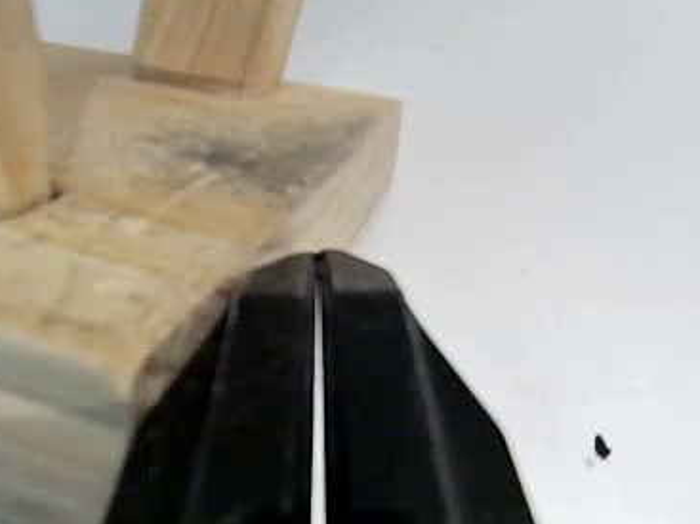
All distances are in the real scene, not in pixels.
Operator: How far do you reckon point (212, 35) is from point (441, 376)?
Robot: 116 millimetres.
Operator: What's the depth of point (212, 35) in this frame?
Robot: 147 millimetres.
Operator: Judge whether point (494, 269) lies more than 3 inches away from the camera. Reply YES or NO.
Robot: YES.
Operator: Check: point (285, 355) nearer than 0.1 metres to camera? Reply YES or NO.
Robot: YES.
